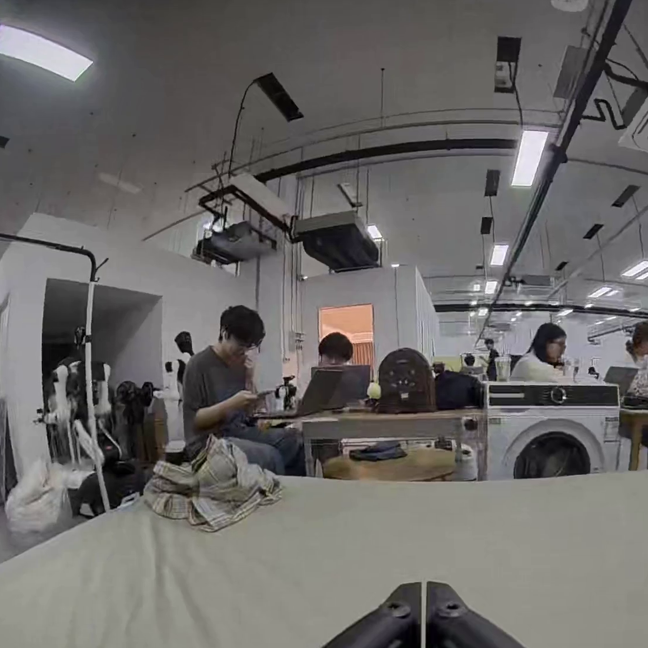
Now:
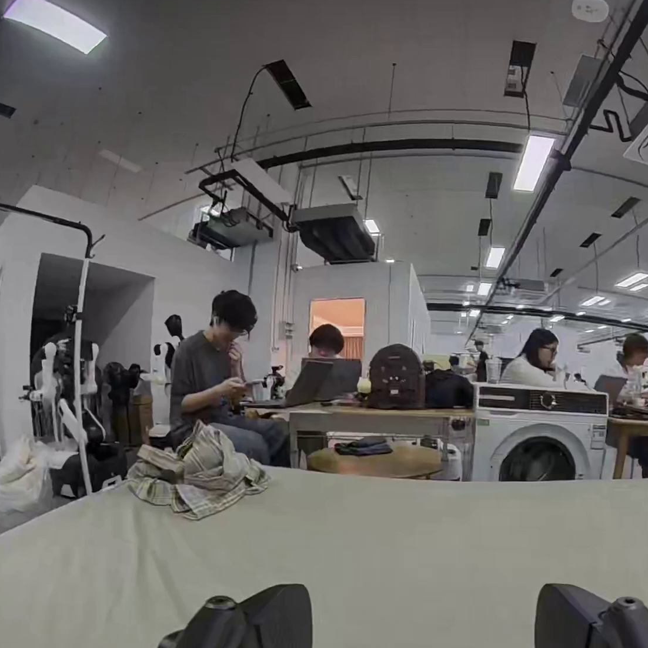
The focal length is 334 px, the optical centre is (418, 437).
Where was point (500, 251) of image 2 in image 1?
[503, 249]
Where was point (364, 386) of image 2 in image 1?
[374, 391]
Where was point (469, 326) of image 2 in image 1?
[478, 325]
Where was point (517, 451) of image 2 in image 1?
[531, 447]
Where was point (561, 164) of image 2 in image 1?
[557, 156]
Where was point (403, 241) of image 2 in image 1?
[407, 245]
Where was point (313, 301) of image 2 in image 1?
[321, 310]
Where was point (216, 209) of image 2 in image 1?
[217, 225]
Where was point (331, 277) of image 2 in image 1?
[337, 285]
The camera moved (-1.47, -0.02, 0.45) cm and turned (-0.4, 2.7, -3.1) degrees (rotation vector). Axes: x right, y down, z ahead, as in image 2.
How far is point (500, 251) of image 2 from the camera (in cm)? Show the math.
Same point in image 1: (503, 249)
Lens distortion: too large to triangulate
Depth ≈ 606.9 cm
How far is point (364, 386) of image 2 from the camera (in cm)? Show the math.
Same point in image 1: (374, 391)
Lens distortion: small
Corrected for the turn = (374, 391) rotated by (0.4, -2.7, 3.1) degrees = (360, 386)
Shift in x = 360 - 364 = -4 px, too small to triangulate
Depth ≈ 131.0 cm
